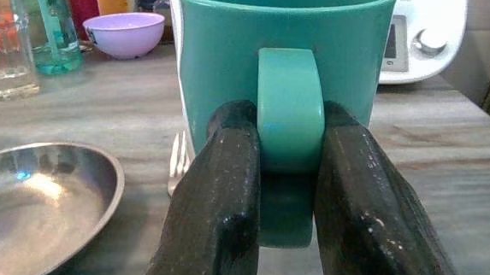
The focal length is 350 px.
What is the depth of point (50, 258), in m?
0.223
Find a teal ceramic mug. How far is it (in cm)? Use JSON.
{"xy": [286, 42], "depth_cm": 9.6}
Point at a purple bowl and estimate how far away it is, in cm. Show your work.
Location: (123, 35)
Edges: (89, 37), (161, 33)
Size in pixels = sqrt((161 - 89)^2 + (37 - 33)^2) = 72 px
Physical size ≈ 11.9 cm
Distance = focal length * physical size / size in pixels = 350 * 11.9 / 72 = 57.8 cm
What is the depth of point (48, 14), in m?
0.505
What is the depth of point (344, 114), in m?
0.082
